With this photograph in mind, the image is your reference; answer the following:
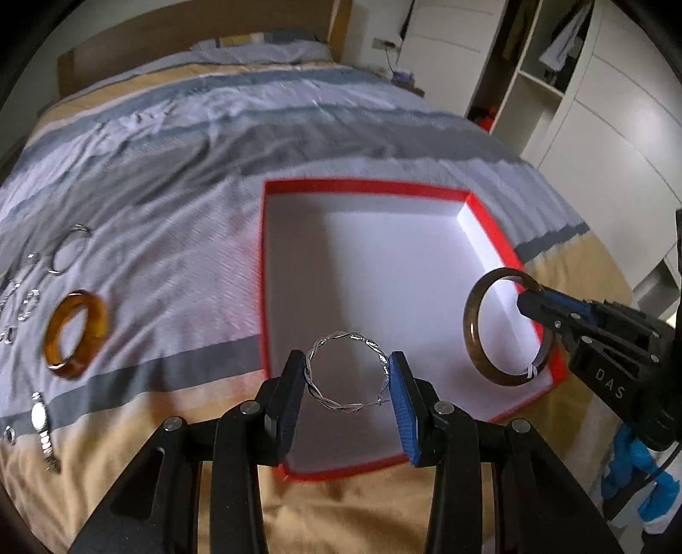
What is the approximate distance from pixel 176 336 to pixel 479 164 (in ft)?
1.59

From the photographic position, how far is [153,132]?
319 mm

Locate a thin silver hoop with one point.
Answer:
(70, 249)

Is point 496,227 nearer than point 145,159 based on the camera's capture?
Yes

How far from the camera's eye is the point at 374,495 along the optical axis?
0.12 metres

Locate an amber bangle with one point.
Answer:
(77, 335)

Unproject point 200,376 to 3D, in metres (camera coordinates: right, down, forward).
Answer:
(-0.090, 0.053, 0.138)

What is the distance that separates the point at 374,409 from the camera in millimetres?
151

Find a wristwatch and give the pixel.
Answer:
(43, 428)

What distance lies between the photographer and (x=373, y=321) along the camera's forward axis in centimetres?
18.5

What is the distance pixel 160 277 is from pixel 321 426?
0.532 ft

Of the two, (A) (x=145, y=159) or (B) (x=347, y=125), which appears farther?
(B) (x=347, y=125)

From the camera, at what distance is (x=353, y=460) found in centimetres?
13.1

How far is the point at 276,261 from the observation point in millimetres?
195

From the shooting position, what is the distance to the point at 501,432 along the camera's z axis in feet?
0.22

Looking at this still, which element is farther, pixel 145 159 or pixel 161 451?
pixel 145 159

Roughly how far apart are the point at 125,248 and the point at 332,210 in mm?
199

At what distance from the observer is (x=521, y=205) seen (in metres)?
0.32

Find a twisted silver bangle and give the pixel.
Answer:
(324,399)

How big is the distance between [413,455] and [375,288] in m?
0.14

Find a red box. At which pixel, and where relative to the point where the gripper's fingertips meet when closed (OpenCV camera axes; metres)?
[371,186], offset (0.022, -0.125, 0.086)

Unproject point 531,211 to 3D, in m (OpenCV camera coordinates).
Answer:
(0.285, -0.122, 0.318)
